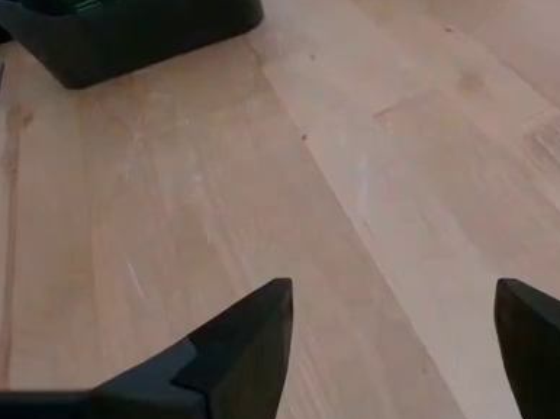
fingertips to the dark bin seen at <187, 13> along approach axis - 29.3cm.
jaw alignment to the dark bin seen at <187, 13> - Left 13.5cm / up 7.5cm.
